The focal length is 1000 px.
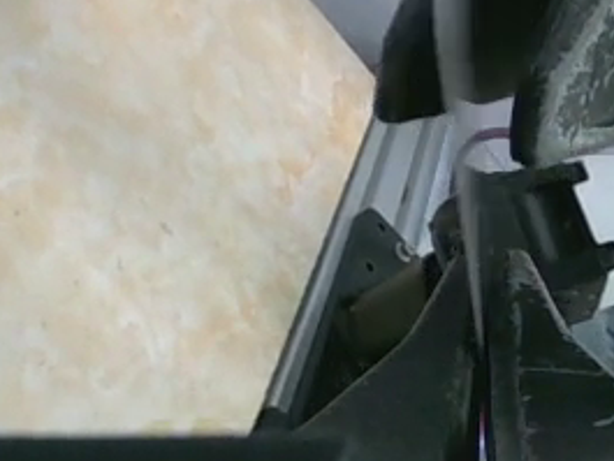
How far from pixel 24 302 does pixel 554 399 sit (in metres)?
0.351

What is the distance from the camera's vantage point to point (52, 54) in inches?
19.28

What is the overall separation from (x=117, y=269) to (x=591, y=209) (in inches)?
8.59

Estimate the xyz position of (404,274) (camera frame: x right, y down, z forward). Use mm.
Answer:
(53, 23, 538)

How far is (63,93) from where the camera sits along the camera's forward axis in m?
0.483

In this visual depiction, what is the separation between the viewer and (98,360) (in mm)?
431

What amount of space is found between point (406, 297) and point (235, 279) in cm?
8.8

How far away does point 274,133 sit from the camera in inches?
23.75

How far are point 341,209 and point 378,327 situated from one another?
0.111 m

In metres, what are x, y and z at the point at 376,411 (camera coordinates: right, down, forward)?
(0.006, 0.016, 0.089)

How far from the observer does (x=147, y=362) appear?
45.1cm

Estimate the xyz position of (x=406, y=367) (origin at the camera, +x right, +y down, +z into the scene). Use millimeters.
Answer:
(10, 13, 100)

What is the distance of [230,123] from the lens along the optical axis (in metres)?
0.575

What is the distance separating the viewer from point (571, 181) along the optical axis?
47.1 centimetres

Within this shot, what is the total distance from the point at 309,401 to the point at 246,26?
0.254 metres

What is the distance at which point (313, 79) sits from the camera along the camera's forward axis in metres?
0.669

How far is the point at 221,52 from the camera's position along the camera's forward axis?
0.599 meters
